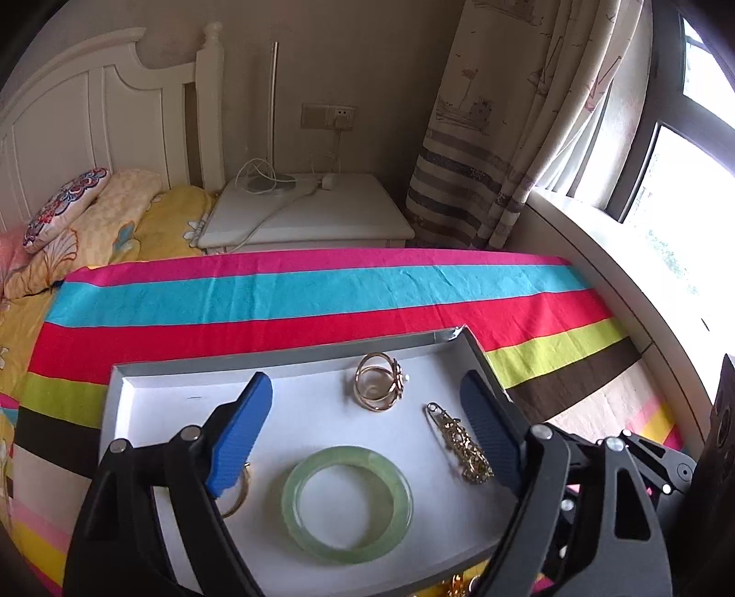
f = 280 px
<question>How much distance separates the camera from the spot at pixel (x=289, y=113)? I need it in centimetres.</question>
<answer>~73.4 centimetres</answer>
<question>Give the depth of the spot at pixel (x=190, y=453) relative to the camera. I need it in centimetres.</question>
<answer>~6.1 centimetres</answer>
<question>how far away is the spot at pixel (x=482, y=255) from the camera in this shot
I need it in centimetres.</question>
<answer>~37.8 centimetres</answer>
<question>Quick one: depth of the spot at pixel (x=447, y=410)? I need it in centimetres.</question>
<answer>~20.3 centimetres</answer>
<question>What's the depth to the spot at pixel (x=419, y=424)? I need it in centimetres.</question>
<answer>~19.3 centimetres</answer>
